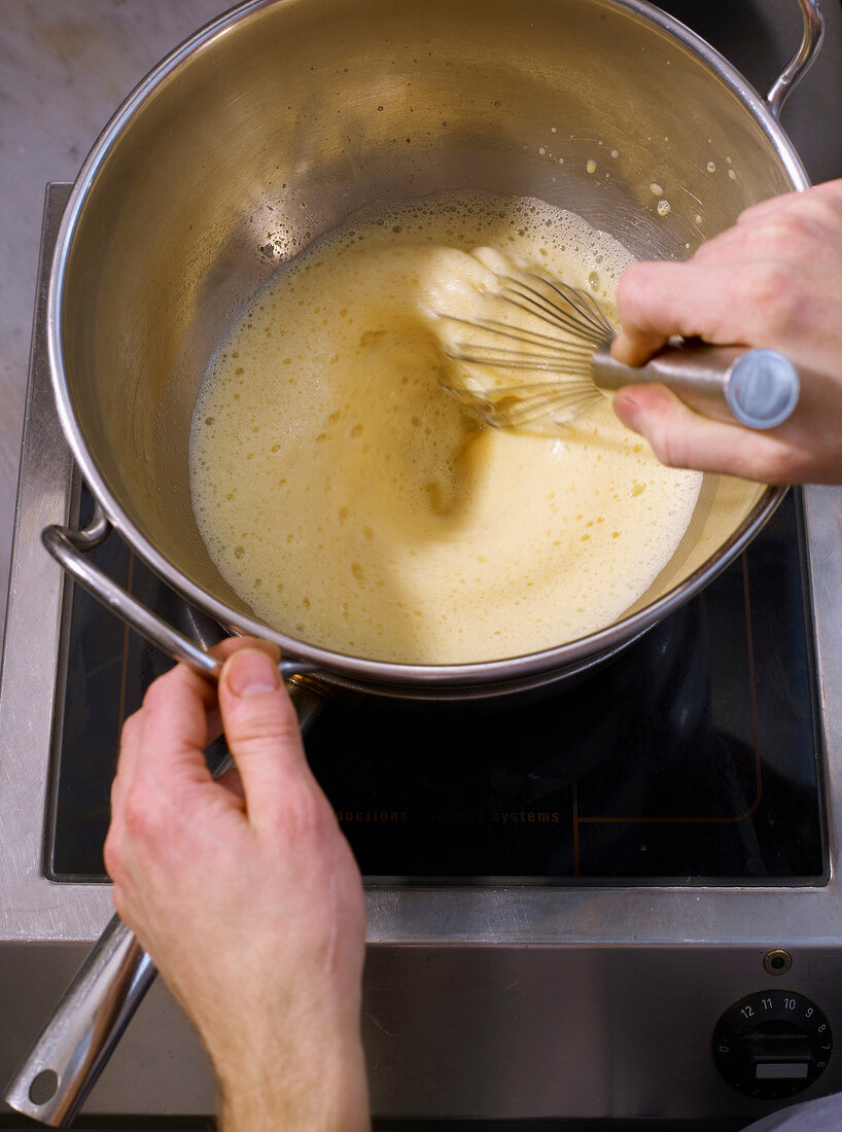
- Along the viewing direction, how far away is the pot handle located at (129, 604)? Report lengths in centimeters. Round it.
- 48 centimeters
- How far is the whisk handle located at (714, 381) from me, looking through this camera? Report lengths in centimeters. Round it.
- 46 centimeters
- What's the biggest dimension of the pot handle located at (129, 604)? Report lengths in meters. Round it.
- 0.11 meters
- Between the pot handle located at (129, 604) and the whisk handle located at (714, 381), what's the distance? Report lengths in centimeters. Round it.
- 23 centimeters
